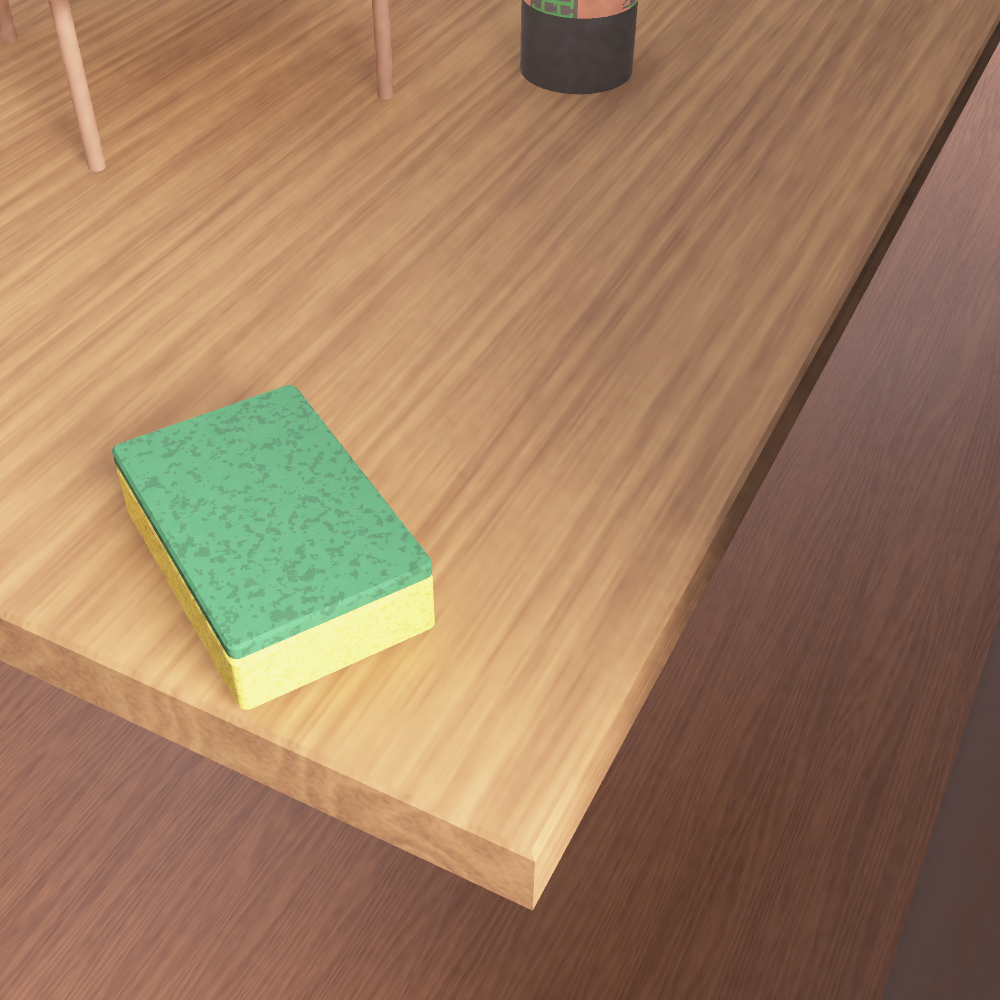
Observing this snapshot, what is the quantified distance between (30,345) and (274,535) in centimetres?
18.1

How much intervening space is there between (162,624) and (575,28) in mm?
391

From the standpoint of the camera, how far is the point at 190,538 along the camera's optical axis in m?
0.390

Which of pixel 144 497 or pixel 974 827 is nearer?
pixel 144 497

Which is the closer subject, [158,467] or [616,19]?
[158,467]

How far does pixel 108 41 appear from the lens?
2.328 ft

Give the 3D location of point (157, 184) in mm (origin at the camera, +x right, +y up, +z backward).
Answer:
(-159, 147, -599)

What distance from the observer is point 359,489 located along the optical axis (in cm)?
40.6

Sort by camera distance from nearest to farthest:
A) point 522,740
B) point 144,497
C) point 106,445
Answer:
1. point 522,740
2. point 144,497
3. point 106,445

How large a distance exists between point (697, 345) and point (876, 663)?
1.018m

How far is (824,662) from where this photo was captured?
144.0cm

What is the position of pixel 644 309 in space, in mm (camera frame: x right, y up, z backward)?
(59, 78, -529)

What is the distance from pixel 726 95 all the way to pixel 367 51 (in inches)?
7.70

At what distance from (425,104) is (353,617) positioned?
1.203 feet

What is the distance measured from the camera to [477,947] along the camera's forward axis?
1.192 m

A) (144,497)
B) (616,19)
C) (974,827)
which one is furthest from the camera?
(974,827)

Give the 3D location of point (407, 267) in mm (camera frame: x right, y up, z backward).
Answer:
(-39, 99, -550)

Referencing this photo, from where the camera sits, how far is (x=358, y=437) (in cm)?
47.0

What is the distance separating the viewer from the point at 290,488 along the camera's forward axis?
40.6 centimetres

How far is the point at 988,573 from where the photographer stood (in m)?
1.540

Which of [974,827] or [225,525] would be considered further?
[974,827]

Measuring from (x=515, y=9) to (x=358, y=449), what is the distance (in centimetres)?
38.9

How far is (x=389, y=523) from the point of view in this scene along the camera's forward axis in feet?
1.296
